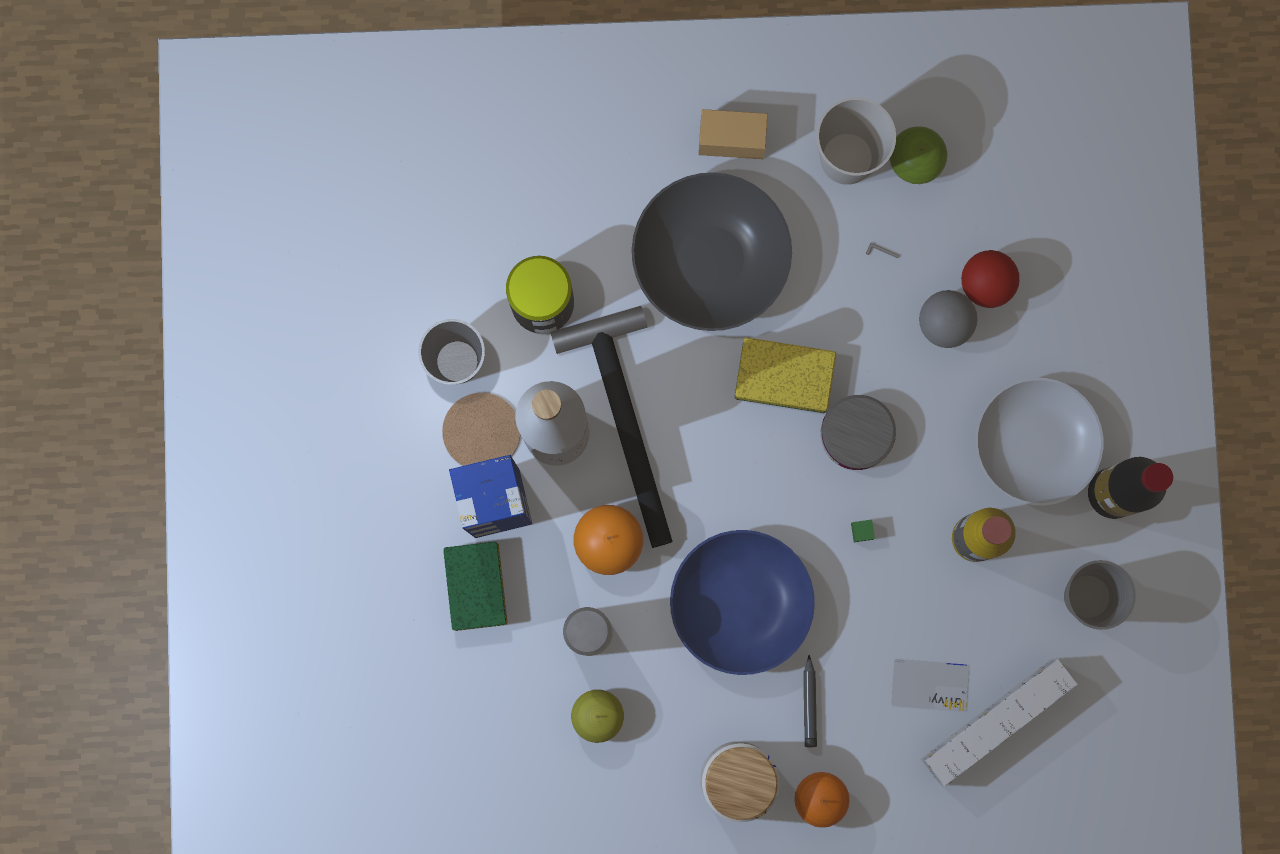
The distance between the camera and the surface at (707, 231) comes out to 2.66 m.
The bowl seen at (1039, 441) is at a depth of 2.63 m.
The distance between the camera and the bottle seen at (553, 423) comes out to 2.39 m.
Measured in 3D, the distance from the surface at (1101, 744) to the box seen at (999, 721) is 0.13 m.
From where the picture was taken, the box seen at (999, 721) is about 2.56 m away.
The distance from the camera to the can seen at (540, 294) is 2.54 m.
